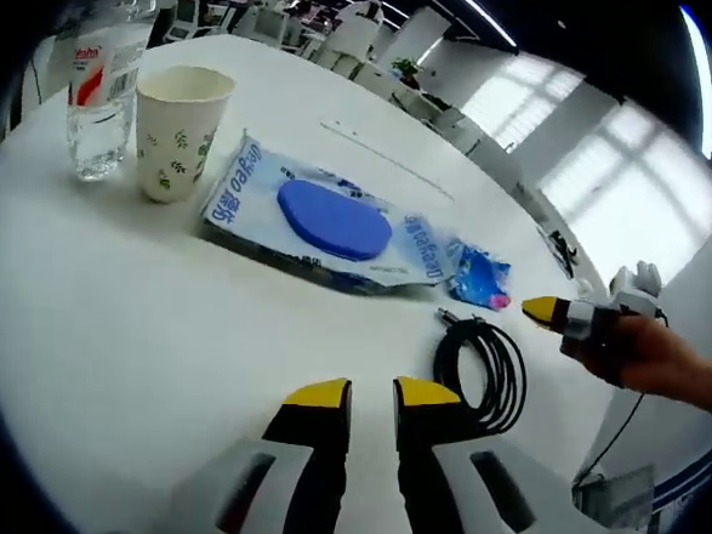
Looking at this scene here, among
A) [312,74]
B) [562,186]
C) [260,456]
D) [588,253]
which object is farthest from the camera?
[562,186]

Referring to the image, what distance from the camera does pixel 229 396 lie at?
0.105m

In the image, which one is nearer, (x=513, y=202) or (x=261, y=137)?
(x=261, y=137)

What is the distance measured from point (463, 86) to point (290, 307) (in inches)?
216.92

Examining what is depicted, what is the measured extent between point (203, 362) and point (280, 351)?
0.149ft

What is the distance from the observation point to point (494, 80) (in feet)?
10.376

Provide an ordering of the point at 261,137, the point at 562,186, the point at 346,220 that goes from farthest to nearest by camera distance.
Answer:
1. the point at 562,186
2. the point at 261,137
3. the point at 346,220

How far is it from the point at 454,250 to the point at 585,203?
8.925 feet

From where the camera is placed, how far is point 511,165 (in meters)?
1.534

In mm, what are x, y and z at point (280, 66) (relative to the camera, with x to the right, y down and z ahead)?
(-202, -508, 483)

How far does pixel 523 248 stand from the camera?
2.028ft

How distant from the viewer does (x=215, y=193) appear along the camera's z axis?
14.7cm

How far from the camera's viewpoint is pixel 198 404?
0.094 m

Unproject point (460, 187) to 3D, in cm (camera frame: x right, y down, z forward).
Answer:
(25.1, -19.4, 56.5)

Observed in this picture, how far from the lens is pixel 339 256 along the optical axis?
0.196 metres

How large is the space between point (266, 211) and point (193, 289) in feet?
0.270

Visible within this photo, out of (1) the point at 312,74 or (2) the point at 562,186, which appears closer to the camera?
(1) the point at 312,74

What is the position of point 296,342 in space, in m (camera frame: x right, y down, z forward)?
(-0.035, 0.044, 0.144)

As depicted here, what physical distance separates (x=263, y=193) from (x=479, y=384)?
253 millimetres

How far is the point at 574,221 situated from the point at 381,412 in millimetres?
2798

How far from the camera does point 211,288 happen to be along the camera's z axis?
0.438 feet

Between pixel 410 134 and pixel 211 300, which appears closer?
pixel 211 300

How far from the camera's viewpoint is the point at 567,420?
0.252 metres
